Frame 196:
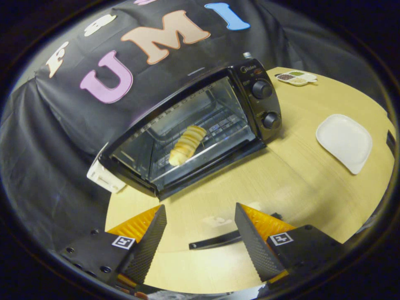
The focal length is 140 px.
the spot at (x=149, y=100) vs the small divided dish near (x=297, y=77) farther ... the spot at (x=149, y=100)
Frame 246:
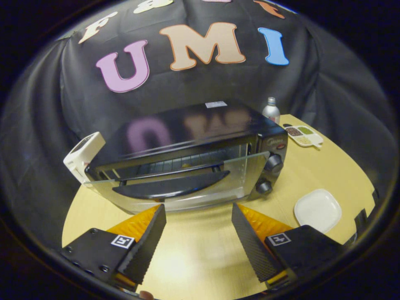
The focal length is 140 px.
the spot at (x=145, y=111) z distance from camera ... 0.65 metres
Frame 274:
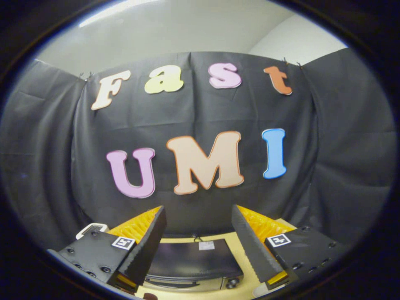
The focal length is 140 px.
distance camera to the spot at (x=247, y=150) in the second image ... 0.21 metres
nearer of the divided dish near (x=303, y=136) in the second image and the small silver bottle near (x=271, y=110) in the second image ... the small silver bottle
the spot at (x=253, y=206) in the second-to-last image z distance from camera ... 0.28 metres
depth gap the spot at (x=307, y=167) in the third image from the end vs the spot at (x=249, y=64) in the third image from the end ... 0.03 metres
